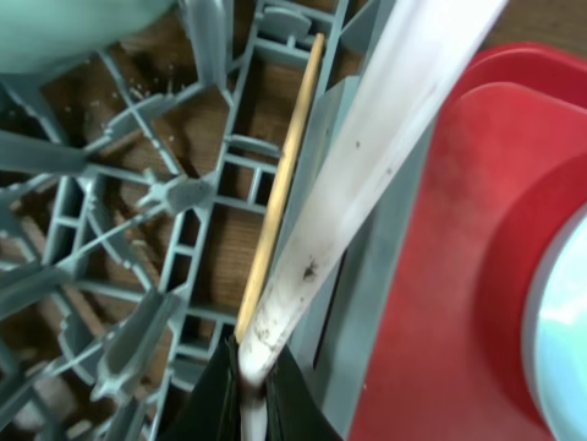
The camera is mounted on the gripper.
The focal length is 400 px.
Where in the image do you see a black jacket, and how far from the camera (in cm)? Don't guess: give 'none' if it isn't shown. none
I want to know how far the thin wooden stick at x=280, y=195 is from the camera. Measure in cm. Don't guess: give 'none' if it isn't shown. 16.7 centimeters
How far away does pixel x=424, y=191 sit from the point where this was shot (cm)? 20.5 centimeters
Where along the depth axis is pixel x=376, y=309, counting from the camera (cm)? 10.1 centimeters
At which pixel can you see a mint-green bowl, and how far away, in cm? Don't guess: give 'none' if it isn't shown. x=25, y=25, 8.8 centimeters
